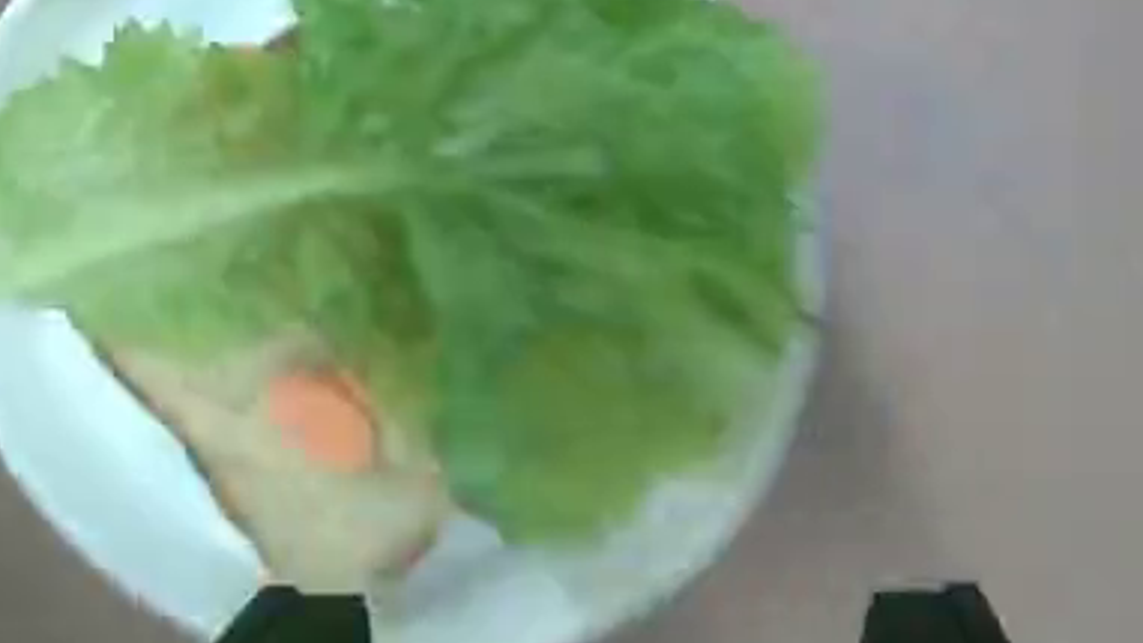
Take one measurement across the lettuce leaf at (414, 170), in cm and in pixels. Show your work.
Actual size ≈ 14.3 cm
Endpoints: (101, 57), (799, 310)
Apparent size = √((799 - 101)² + (310 - 57)²) = 742 px
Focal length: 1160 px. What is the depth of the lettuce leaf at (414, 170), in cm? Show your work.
Distance = focal length × actual size / apparent size = 1160 × 14.3 / 742 = 22.4 cm
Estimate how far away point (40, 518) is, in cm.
27.6
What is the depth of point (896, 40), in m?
0.255
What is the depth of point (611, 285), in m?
0.218
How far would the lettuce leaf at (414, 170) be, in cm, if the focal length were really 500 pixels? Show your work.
Distance = focal length × actual size / apparent size = 500 × 14.3 / 742 = 9.6 cm
